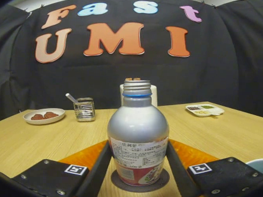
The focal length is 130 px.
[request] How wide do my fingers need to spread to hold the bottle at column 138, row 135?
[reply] 5.6 cm
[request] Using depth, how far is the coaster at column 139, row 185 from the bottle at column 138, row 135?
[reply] 9.4 cm
